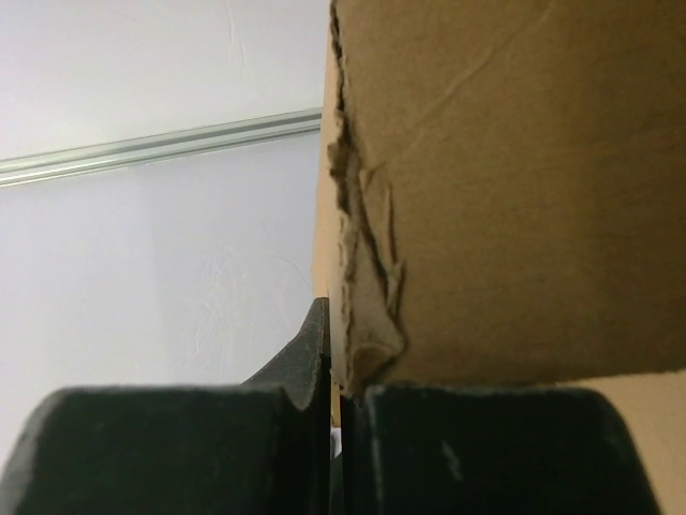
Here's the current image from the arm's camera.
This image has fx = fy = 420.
> Point (115, 281) vs point (361, 240), which is nearer the lens? Tell me briefly.
Between point (115, 281) and point (361, 240), the one closer to the camera is point (361, 240).
> Which has the larger depth value, point (157, 371) or point (575, 124)? Tell me briefly.
Between point (157, 371) and point (575, 124), the more distant from the lens is point (157, 371).
> Distance of point (450, 102) from camera < 1.4 inches? Write 1 for yes and 0 for no.
0
> Is the gap between the camera and point (597, 120) smaller than 4.6 inches? Write 1 for yes and 0 for no.
1
> Say how far point (157, 371) is from point (597, 120). Roughly is fine. Tell me briefly.
Point (157, 371) and point (597, 120) are 26 inches apart.
